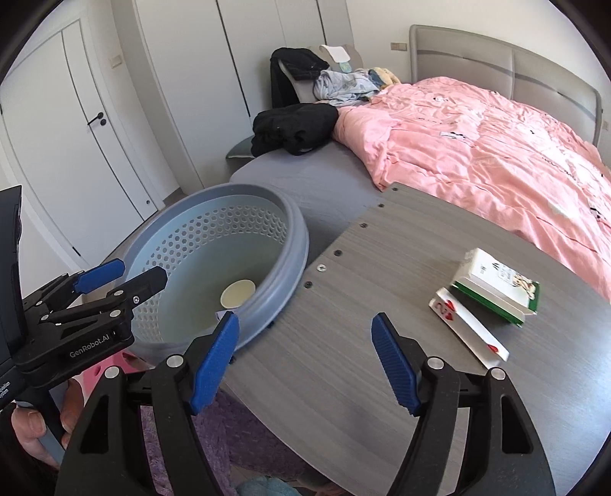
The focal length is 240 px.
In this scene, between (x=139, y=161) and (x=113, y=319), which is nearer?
(x=113, y=319)

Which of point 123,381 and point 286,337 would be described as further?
point 286,337

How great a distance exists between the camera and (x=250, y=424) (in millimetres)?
372

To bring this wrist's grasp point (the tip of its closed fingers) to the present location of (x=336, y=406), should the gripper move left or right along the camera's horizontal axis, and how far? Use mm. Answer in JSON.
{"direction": "right", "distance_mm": 20}

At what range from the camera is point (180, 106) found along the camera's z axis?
3.240 feet

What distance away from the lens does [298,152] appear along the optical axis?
0.690 m

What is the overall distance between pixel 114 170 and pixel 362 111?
5.643 ft

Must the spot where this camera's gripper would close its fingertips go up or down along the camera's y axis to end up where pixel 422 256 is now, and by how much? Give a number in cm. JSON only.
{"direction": "up", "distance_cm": 3.5}

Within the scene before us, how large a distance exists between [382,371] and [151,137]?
6.507ft

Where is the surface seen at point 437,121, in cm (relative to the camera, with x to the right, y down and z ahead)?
(52.9, -53.8, 71.9)

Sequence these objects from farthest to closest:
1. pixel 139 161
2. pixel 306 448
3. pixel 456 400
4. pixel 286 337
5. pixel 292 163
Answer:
pixel 139 161 → pixel 292 163 → pixel 286 337 → pixel 306 448 → pixel 456 400

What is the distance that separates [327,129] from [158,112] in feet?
3.715

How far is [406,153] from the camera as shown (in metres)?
0.546

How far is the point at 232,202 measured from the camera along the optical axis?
0.338m

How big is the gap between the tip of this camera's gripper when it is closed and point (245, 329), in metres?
0.065

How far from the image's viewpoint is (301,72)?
1.151 metres

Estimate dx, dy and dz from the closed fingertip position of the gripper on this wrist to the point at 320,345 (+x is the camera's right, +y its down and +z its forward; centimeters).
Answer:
(1.1, 3.4, 4.7)

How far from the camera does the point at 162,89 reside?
0.849 m

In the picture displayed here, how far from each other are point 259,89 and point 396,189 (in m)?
1.525

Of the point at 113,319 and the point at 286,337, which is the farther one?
the point at 286,337

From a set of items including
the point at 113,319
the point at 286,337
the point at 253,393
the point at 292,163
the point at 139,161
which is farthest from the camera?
the point at 139,161

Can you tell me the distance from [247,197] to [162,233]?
0.148 metres

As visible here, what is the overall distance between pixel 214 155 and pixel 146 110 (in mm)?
682

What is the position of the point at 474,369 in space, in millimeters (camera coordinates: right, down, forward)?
(132, 89, 132)

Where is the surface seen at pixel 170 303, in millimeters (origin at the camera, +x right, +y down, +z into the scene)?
(-221, 78, 331)

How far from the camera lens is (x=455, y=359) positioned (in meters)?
0.143

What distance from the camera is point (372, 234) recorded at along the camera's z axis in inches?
9.60
